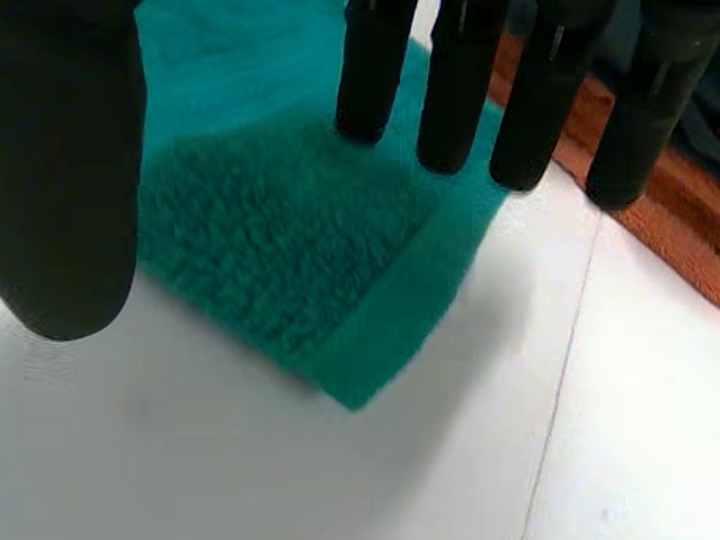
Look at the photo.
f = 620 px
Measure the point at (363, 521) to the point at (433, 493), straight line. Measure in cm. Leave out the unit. 2.2
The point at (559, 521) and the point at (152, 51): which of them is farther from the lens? point at (152, 51)
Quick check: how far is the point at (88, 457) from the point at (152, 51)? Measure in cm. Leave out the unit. 12.7
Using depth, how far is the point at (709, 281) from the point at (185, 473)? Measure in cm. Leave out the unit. 25.6
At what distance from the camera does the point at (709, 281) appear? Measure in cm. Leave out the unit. 28.1
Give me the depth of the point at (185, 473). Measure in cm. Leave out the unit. 11.9
